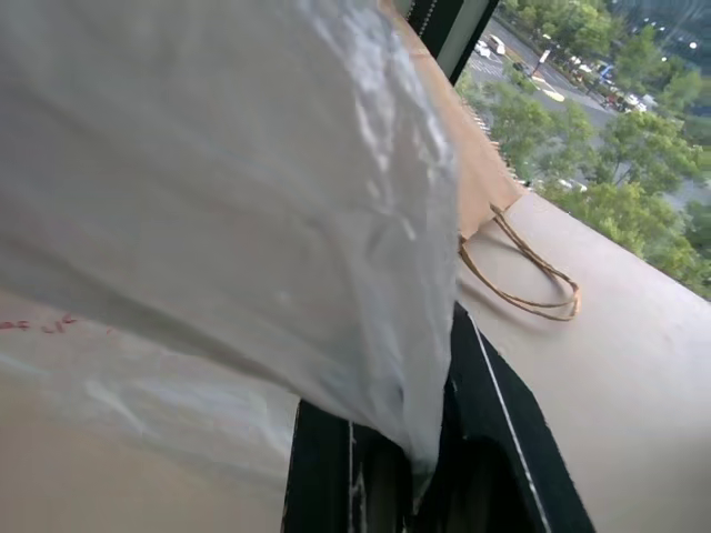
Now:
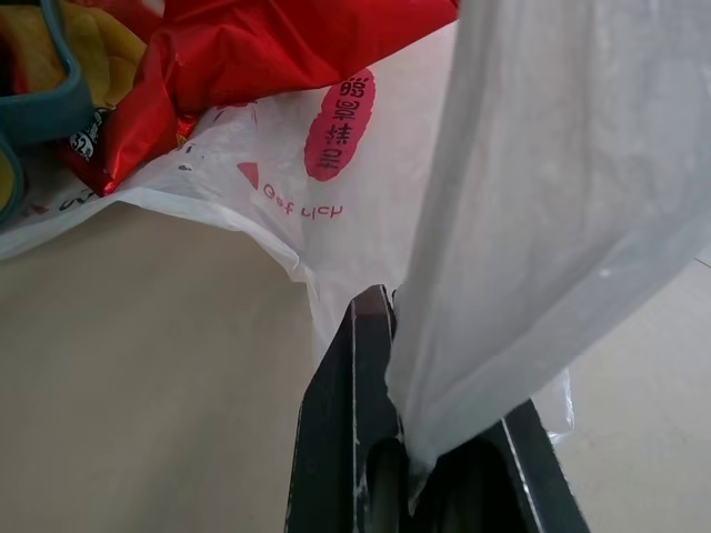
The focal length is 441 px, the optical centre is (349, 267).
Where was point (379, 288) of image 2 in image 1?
moved
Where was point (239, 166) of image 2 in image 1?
out of view
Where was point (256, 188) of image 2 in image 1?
out of view
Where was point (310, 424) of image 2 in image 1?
on the gripper
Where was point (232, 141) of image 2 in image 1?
out of view
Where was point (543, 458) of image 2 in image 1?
on the gripper
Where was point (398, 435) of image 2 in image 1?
on the gripper
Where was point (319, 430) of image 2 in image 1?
on the gripper
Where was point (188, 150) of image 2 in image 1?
out of view
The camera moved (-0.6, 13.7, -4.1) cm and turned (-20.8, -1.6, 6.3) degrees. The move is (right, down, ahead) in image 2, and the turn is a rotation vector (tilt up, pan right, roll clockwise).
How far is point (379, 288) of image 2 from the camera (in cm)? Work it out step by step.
Same point in image 1: it moved, so can't triangulate
Depth: about 8.7 cm
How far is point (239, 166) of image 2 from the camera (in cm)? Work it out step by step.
Same point in image 1: out of view, so can't triangulate
Depth: about 15.2 cm
